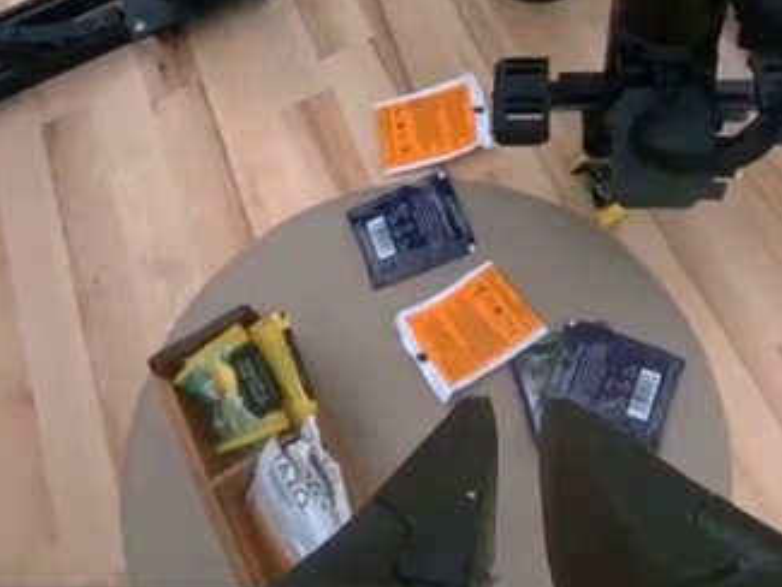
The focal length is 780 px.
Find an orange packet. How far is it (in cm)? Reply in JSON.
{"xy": [472, 325], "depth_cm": 50.2}
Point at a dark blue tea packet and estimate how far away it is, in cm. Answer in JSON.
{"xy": [415, 234], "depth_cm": 53.3}
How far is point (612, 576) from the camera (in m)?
0.077
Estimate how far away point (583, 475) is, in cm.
8.4
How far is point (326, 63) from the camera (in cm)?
60.9
